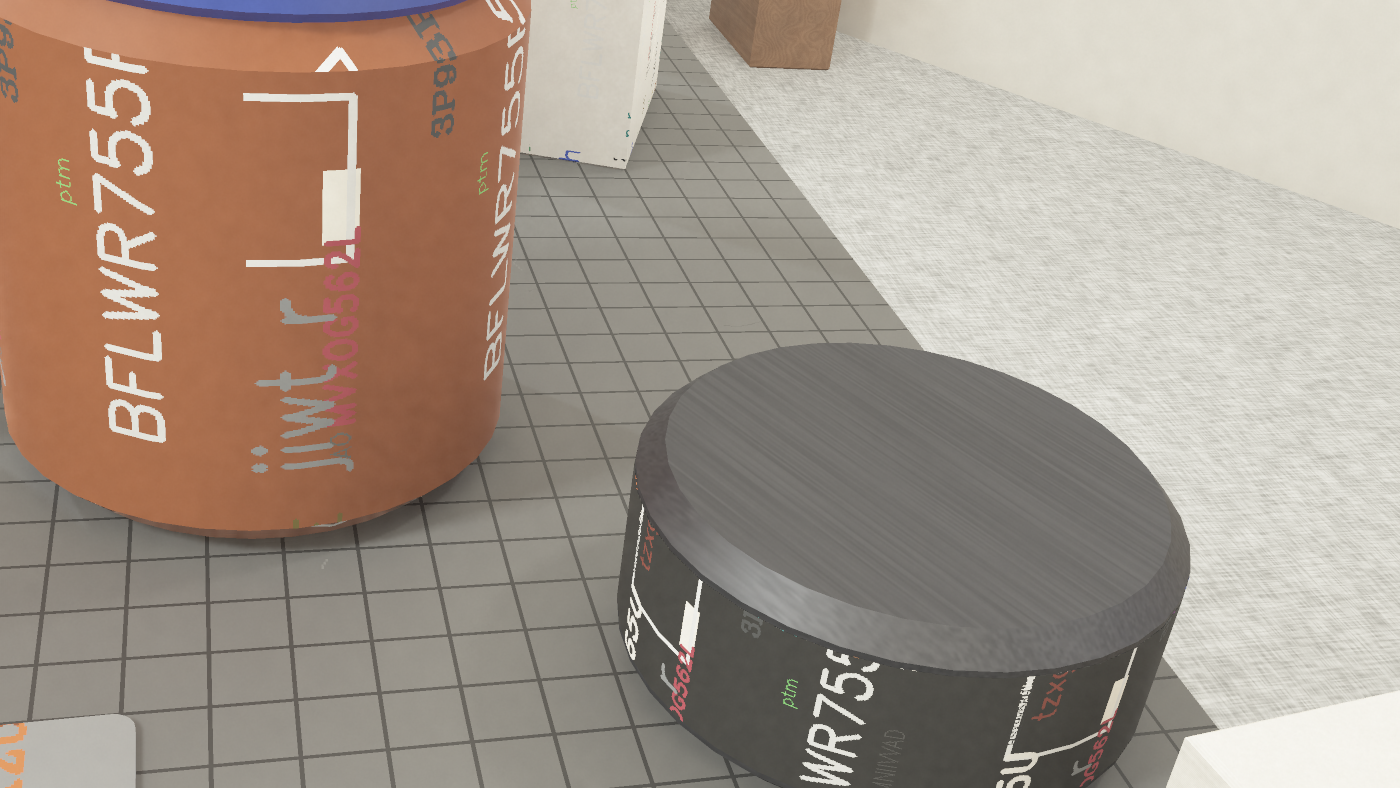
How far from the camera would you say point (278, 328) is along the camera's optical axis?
0.234 meters

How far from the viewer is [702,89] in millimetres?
479

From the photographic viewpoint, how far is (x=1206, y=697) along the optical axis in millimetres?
1599

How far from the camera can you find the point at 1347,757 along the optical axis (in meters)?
0.188

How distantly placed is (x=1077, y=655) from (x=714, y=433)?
6.4 cm

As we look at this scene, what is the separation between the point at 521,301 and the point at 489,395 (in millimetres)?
71

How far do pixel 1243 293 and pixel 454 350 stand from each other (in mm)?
2417

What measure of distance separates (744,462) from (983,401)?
49 millimetres

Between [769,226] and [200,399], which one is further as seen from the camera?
[769,226]

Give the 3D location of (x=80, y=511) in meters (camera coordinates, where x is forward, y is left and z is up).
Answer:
(0.259, 0.102, -0.019)

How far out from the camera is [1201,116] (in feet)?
9.823

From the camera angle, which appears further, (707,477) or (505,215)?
(505,215)

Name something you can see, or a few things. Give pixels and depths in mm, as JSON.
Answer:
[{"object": "can", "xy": [896, 572], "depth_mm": 214}]

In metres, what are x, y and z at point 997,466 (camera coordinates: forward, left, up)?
(0.242, -0.046, -0.011)

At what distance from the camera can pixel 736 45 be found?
3.208 m

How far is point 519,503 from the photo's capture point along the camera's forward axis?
27.7cm

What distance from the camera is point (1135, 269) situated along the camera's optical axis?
8.268 ft

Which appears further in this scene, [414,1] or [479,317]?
[479,317]
